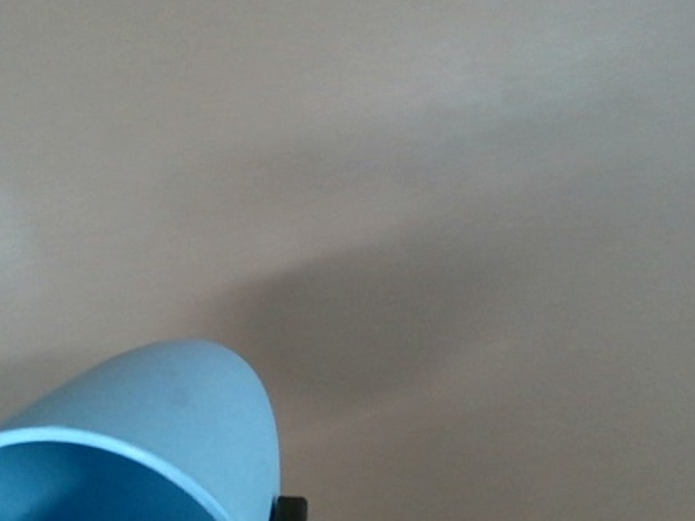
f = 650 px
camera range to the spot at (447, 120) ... 0.338 m.
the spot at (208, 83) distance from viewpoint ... 0.305 m.
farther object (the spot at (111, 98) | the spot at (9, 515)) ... The spot at (111, 98).
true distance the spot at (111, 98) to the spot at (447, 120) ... 0.164 m.
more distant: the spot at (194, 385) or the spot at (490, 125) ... The spot at (490, 125).
